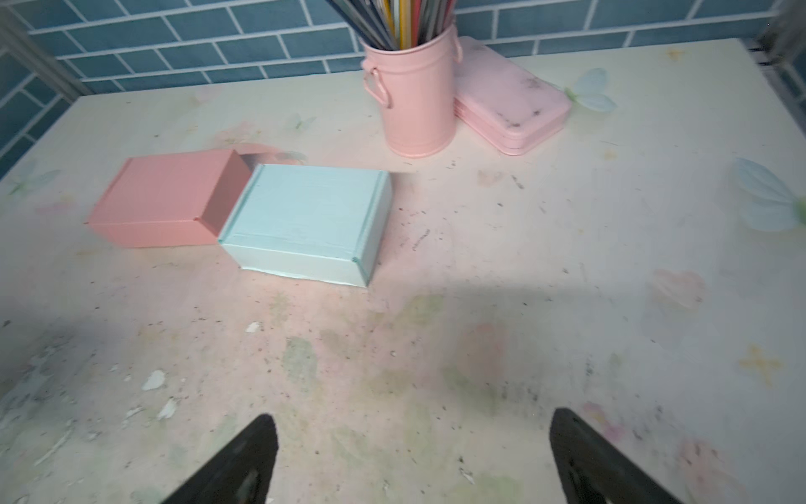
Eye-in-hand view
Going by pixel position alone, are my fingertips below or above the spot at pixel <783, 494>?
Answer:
above
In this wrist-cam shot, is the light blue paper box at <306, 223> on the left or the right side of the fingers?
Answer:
left
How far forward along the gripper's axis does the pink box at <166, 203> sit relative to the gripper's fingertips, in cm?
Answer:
25.8 cm
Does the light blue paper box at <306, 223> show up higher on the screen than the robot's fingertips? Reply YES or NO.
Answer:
YES
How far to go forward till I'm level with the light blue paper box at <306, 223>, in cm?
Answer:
20.6 cm
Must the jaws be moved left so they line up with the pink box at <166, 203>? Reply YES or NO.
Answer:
YES
